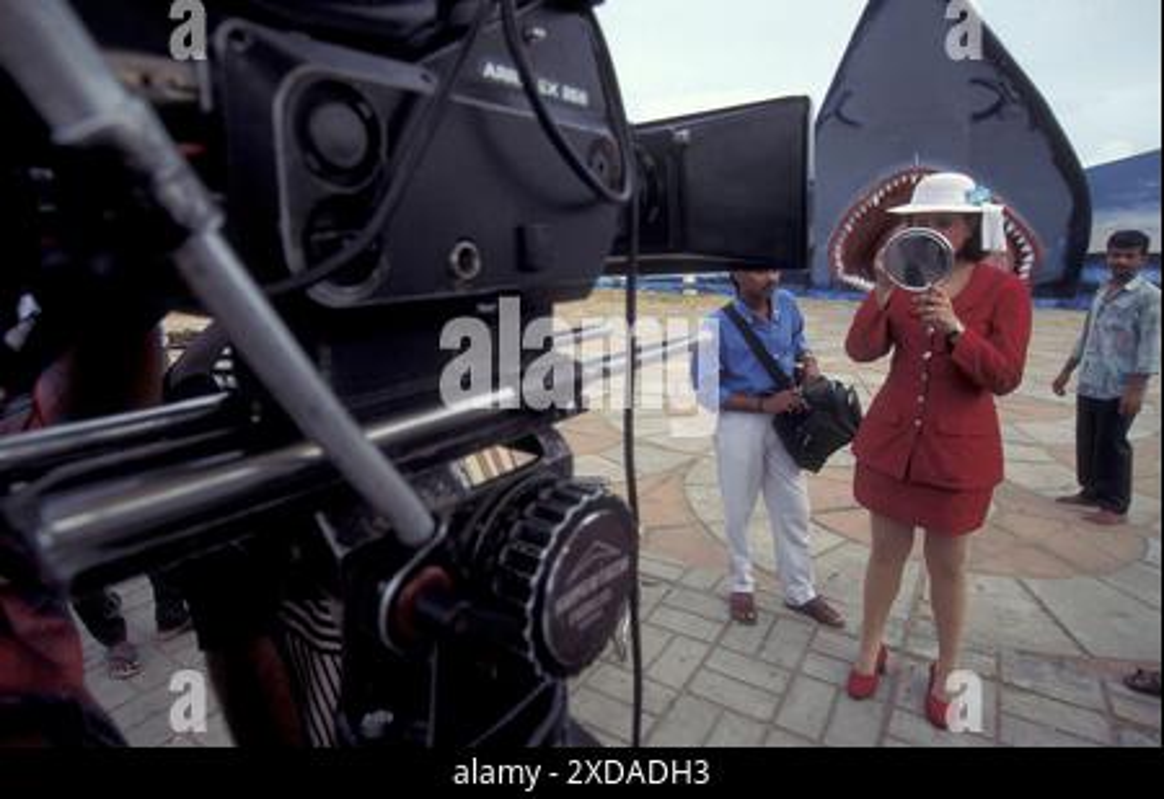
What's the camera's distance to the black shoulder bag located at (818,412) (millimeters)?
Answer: Roughly 3584 mm.
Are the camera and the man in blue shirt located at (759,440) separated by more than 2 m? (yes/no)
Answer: Yes.
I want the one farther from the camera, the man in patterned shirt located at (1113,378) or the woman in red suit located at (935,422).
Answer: The man in patterned shirt.
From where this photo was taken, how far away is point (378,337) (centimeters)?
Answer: Roughly 153.3 cm.
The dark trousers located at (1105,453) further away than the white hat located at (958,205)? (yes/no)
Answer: Yes.
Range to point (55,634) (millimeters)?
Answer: Roughly 1901 mm.
